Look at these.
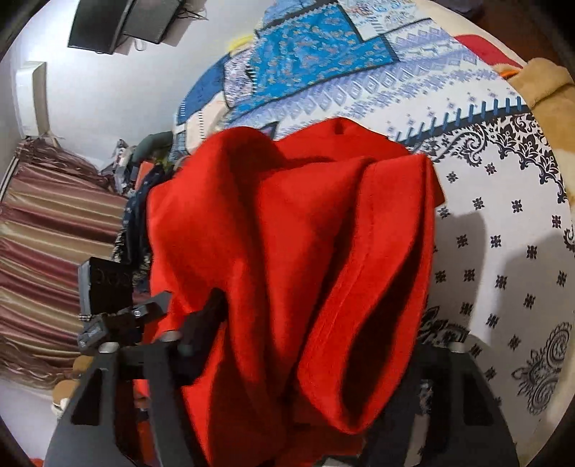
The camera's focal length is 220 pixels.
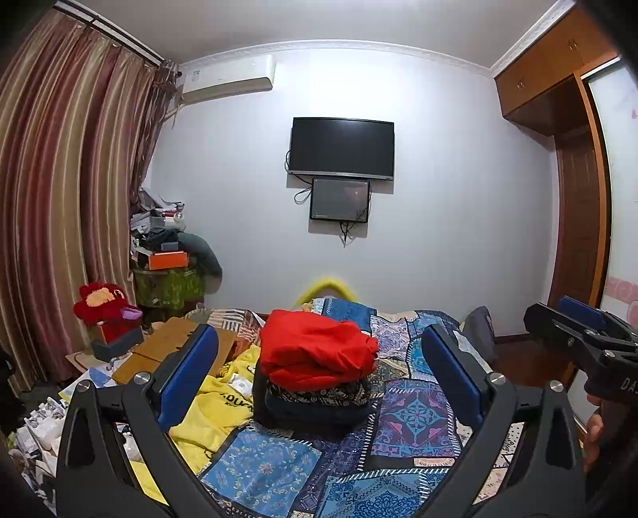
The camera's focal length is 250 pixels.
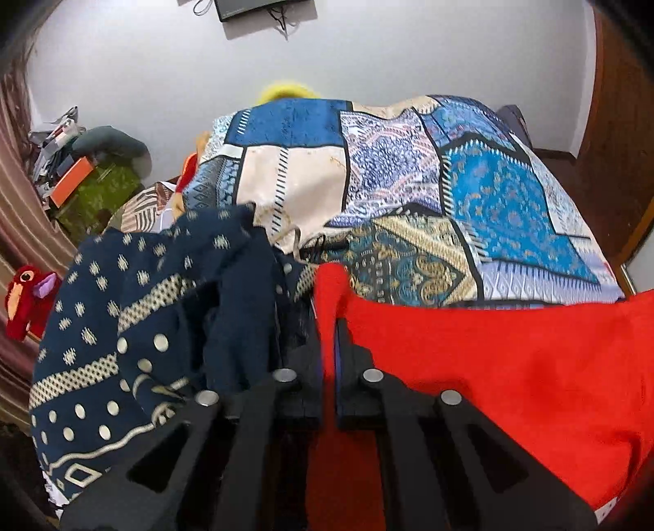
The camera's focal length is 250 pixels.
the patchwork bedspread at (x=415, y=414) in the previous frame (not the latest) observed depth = 432 mm
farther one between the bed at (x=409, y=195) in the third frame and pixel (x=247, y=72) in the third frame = pixel (x=247, y=72) in the third frame
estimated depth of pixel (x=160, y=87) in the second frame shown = 1309 mm
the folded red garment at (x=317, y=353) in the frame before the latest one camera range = 397 mm
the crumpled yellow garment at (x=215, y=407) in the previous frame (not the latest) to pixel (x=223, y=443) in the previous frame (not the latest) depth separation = 83 mm
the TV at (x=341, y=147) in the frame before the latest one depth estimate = 1473 mm
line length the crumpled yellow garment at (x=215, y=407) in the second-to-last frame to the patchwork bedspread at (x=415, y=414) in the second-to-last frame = 444 mm
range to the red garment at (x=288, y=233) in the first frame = 77 mm
